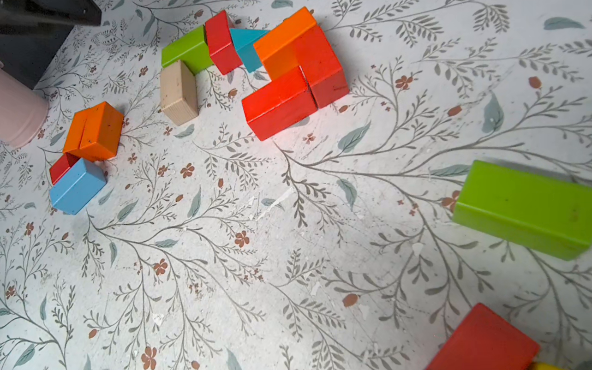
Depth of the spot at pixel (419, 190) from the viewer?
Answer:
Around 23.0 cm
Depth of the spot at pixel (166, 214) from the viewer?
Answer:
Around 30.6 cm
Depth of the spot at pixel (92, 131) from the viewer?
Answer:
Around 36.0 cm
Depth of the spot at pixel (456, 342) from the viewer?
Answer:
Around 16.0 cm
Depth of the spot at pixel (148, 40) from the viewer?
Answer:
Around 45.7 cm
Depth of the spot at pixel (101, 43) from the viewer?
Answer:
Around 50.9 cm
